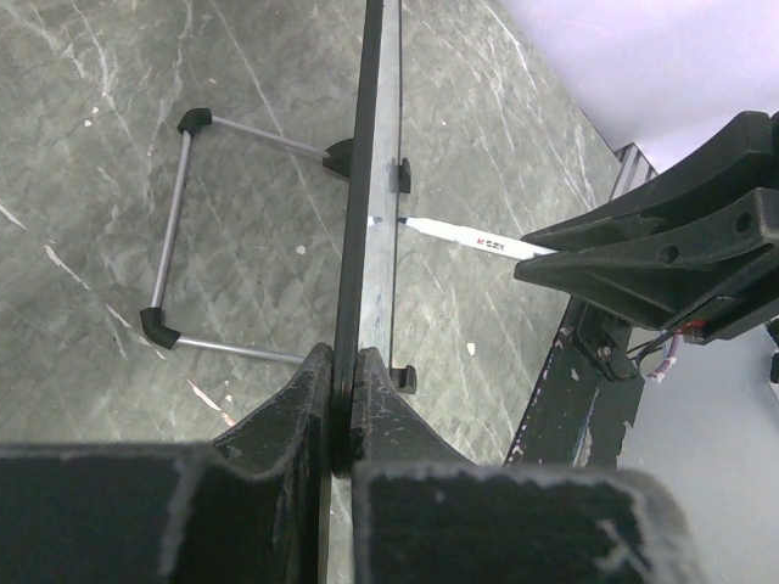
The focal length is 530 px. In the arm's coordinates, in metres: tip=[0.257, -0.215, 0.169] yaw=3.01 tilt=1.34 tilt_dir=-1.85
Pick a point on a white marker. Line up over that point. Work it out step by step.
White marker: at (505, 246)
Going straight down, the gripper lands at: (185, 431)
Offset right in the image ≈ 0.123 m
Offset up in the image ≈ 0.094 m
Image right, in the arm's axes = (cos(yaw), sin(yaw)) = (cos(3.01), sin(3.01)) = (-0.991, 0.131)
Image up, in the arm's axes = (-sin(yaw), cos(yaw)) = (-0.131, -0.991)
Move = offset right × image right + offset up × image up = 0.123 × (-0.991, 0.131) + 0.094 × (-0.131, -0.991) = (-0.134, -0.077) m
Goal = tip + move = (0.257, -0.215) + (-0.134, -0.077) = (0.123, -0.292) m
Distance to move = √((-0.134)² + (-0.077)²) = 0.155 m
Already lined up (within 0.02 m)? 0.155 ≥ 0.02, so no
